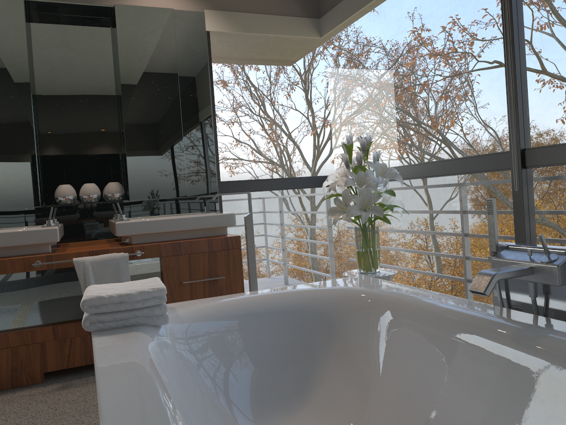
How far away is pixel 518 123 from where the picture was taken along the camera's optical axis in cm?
227

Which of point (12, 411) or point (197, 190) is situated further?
point (197, 190)

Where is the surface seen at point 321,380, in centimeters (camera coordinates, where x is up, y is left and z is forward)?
(-72, -16, 205)

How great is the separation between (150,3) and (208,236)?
1.69 meters

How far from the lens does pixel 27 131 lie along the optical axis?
3.10 meters

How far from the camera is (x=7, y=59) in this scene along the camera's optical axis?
10.0 ft

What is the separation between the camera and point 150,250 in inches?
116

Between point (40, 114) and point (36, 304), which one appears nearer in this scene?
point (36, 304)

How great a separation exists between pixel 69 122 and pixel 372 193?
2145 mm

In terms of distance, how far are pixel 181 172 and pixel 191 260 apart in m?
0.73

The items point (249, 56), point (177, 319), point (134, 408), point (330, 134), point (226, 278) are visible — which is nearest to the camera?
point (134, 408)

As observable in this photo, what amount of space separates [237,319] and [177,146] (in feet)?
5.68

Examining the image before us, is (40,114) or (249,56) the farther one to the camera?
(249,56)

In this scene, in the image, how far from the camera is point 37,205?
3118 mm

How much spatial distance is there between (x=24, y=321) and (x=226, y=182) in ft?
5.23

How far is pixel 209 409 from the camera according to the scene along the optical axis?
1.81 metres

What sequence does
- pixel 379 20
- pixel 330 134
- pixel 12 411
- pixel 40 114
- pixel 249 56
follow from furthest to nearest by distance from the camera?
pixel 330 134 → pixel 249 56 → pixel 379 20 → pixel 40 114 → pixel 12 411

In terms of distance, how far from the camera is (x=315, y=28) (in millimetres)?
3904

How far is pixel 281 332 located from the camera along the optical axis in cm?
214

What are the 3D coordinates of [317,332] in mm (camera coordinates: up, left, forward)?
(-546, -151, 2148)

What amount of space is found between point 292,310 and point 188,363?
1.72ft

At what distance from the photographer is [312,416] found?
196 centimetres

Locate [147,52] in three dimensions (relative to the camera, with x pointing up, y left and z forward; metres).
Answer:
(1.07, 0.94, 3.38)
